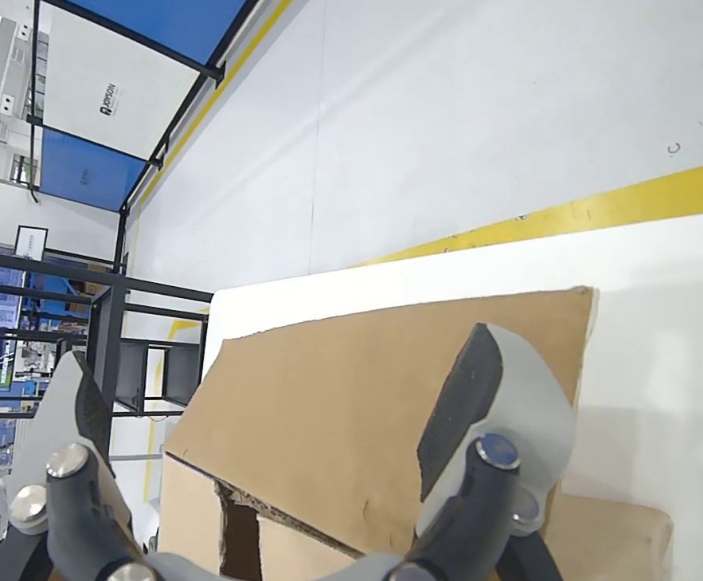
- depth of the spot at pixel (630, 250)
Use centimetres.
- 23.7 cm
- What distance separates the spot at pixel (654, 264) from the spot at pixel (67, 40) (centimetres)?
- 320.2 cm
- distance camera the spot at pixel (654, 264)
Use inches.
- 8.9 in
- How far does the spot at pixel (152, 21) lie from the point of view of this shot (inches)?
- 84.9 in
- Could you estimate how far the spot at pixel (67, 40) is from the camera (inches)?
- 86.0 in
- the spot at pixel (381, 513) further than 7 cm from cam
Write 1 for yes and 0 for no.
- 1
